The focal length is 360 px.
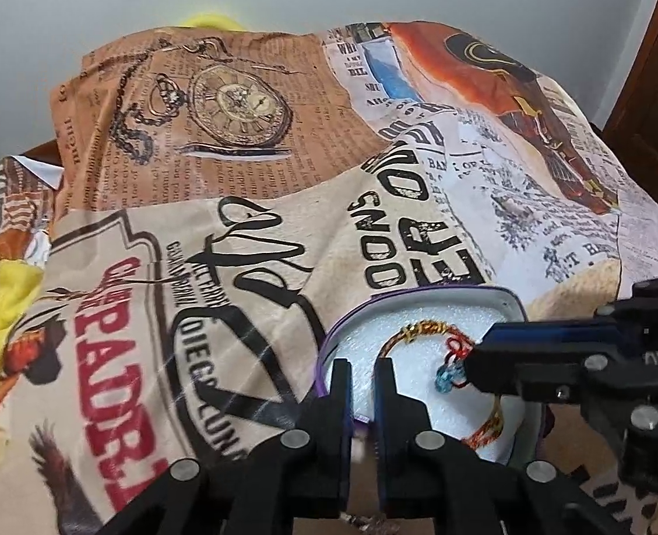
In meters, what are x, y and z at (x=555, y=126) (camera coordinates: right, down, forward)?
(0.324, -0.211, 0.418)

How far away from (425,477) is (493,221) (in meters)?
0.204

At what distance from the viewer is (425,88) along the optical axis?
18.92 inches

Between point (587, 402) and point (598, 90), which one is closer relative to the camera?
point (587, 402)

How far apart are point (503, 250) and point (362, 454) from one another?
155 mm

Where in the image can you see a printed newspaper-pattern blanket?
(247,231)

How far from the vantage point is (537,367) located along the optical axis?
0.302 ft

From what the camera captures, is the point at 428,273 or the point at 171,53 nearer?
the point at 428,273

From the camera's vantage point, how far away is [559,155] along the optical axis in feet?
1.228

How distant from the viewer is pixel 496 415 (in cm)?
13.2

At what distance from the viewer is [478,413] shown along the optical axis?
0.437 ft

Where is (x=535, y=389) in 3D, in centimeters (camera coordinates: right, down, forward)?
(6.0, 3.6, 8.8)

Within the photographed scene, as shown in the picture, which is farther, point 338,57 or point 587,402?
point 338,57

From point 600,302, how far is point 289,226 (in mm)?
223

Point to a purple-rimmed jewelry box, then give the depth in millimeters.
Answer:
(411, 301), 158 millimeters

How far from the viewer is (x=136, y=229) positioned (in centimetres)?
30.3

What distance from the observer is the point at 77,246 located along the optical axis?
27.7 cm

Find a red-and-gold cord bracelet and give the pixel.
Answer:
(422, 333)

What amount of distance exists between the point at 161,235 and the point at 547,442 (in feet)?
1.081

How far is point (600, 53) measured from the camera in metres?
1.226
